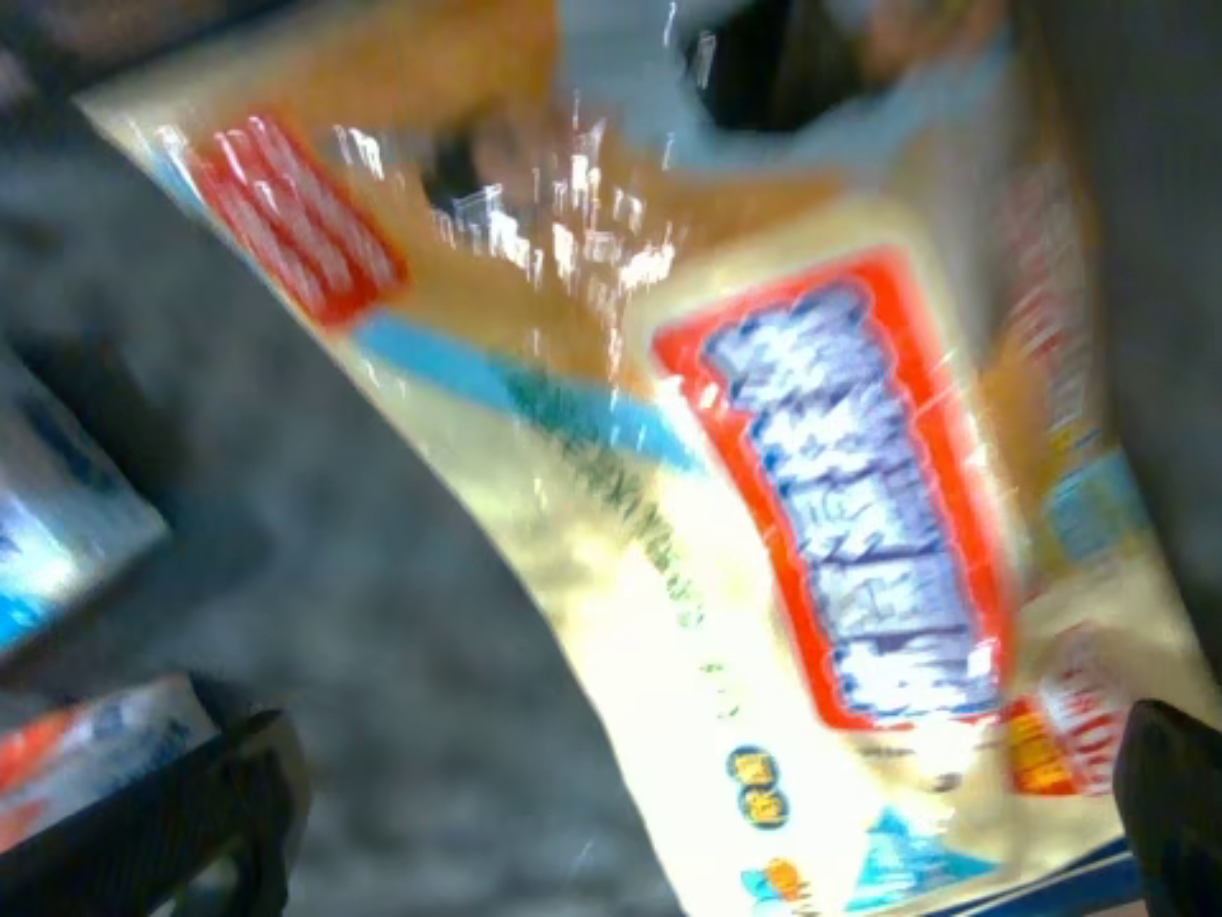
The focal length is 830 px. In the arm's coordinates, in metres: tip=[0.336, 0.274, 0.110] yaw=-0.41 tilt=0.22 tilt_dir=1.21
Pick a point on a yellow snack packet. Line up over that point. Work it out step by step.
Yellow snack packet: pixel (655, 289)
Spot straight below the gripper: (718, 528)
Gap right in the image ≈ -0.013 m
Gap up in the image ≈ 0.050 m
Image right, in the arm's axes = (cos(yaw), sin(yaw)) = (cos(-0.41), sin(-0.41)) = (0.917, -0.399)
Image up, in the arm's axes = (-sin(yaw), cos(yaw)) = (0.399, 0.917)
Move = gap right × image right + gap up × image up = -0.013 × (0.917, -0.399) + 0.050 × (0.399, 0.917) = (0.008, 0.051) m
Target = tip + move = (0.336, 0.274) + (0.008, 0.051) = (0.344, 0.325) m
Length of the move = √(0.008² + 0.051²) = 0.052 m
Lined up already (within 0.02 m)? 0.052 ≥ 0.02, so no
